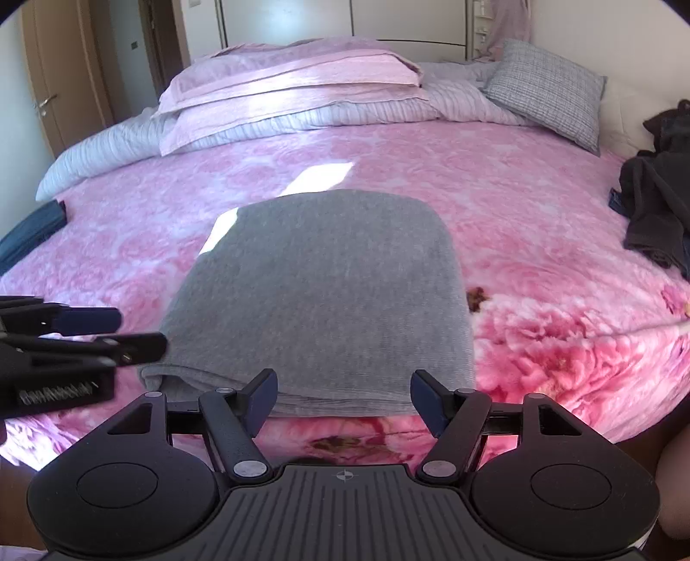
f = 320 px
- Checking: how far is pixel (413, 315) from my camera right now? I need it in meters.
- approximately 0.246 meters
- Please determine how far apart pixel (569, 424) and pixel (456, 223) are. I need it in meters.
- approximately 0.412 meters
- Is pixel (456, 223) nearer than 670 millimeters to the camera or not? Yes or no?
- yes
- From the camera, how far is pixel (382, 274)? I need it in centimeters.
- approximately 27.5 centimeters
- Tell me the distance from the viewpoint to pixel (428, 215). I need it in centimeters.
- approximately 32.5 centimeters
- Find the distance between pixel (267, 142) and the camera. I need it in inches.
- approximately 30.0 inches
